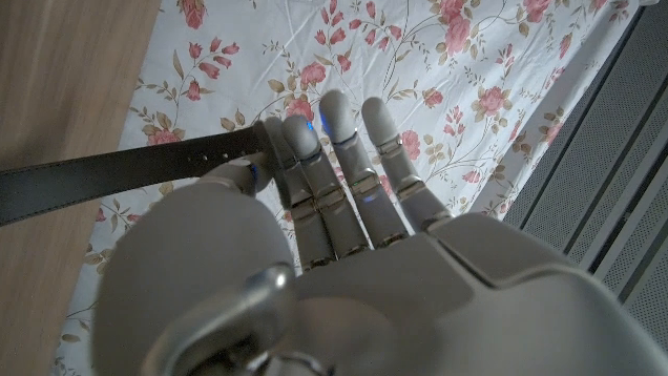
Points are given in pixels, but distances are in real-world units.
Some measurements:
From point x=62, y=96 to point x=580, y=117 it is 1714 mm.
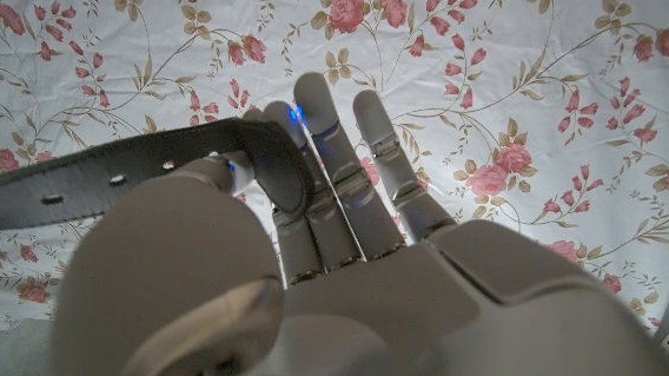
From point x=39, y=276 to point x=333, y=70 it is 783 mm.
